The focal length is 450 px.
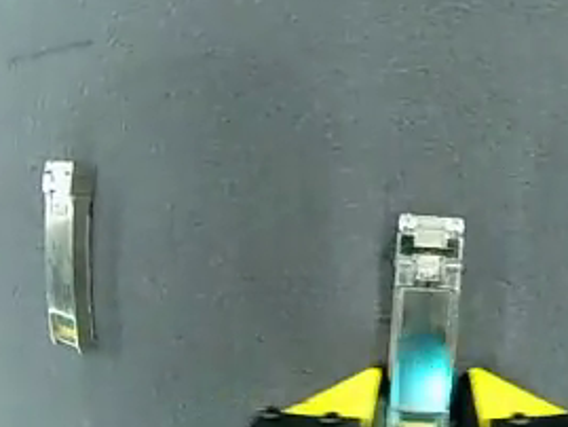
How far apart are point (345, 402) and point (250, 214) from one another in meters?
0.05

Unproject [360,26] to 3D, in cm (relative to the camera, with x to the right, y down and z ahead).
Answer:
(1.7, -4.7, 10.4)

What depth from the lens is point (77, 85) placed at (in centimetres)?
13.5

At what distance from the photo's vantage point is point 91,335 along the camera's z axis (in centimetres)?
13.1

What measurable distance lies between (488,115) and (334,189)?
40 mm

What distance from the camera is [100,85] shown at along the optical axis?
0.13 m

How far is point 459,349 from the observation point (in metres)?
0.10

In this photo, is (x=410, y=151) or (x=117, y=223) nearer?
(x=410, y=151)

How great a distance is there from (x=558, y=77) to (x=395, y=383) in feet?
0.28

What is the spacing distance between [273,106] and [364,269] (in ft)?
0.15

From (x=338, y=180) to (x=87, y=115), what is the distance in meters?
0.09

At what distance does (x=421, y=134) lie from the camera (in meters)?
0.10

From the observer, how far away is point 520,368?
0.295ft

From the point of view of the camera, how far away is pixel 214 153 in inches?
4.56

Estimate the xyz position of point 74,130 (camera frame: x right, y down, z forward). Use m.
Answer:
(-0.071, -0.026, 0.134)

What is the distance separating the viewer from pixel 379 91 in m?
0.10

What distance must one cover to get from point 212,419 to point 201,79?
0.302ft

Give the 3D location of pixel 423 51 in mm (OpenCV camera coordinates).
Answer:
(32, -39, 98)

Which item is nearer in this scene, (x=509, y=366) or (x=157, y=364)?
(x=509, y=366)

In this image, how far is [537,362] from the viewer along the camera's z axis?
8.8cm
